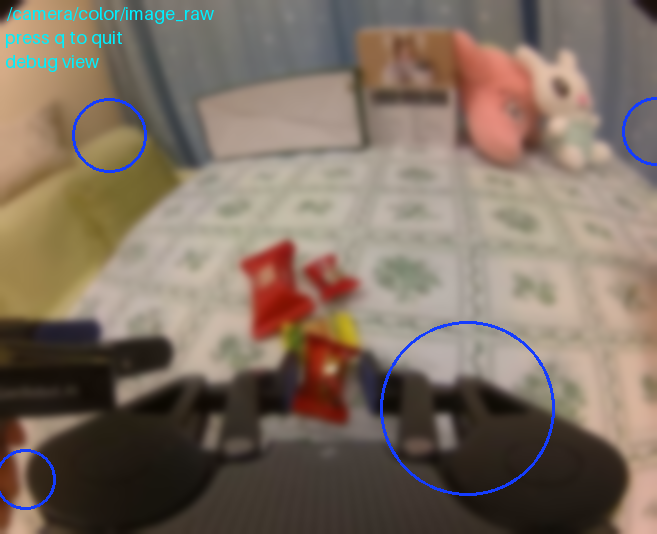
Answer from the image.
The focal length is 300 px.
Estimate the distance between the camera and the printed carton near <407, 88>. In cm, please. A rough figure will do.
The printed carton near <407, 88> sits about 35 cm away.
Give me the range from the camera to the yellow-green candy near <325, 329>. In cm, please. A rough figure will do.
The camera is 18 cm from the yellow-green candy near <325, 329>.
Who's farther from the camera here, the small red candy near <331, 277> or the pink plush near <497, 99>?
Farther: the pink plush
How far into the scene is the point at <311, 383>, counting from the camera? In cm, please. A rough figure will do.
Close to 16 cm.
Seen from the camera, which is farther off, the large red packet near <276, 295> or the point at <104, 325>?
I think the point at <104, 325>.
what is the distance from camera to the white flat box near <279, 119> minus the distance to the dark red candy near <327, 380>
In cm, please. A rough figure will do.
25 cm farther.
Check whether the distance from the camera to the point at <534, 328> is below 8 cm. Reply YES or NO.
NO
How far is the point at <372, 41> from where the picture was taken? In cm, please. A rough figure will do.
That's 31 cm.
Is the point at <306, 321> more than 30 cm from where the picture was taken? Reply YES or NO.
NO
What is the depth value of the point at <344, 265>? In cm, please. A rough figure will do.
About 24 cm.
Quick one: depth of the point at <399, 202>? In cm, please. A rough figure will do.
Maybe 29 cm.
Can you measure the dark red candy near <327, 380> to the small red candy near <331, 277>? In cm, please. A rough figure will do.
8 cm
